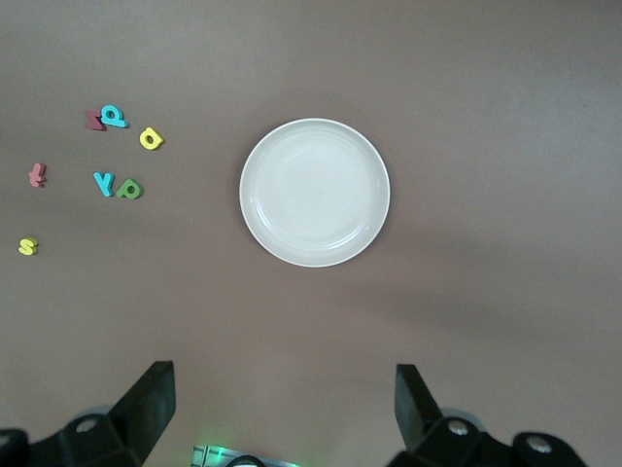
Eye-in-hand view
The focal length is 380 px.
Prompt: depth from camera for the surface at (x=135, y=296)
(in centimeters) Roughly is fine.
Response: Roughly 57 cm from the viewpoint.

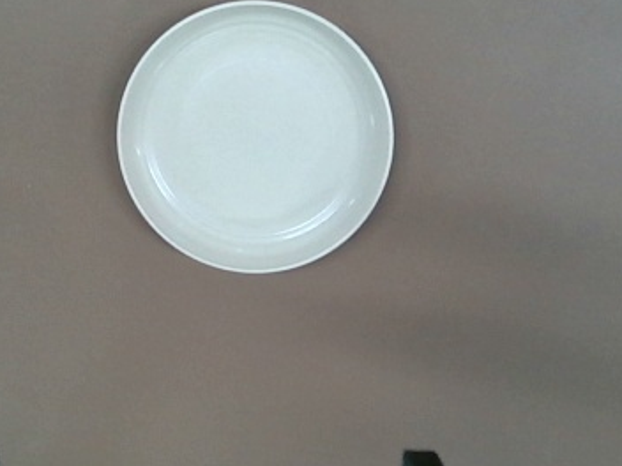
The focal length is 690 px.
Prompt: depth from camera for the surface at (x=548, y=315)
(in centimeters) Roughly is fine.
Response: Roughly 57 cm from the viewpoint.

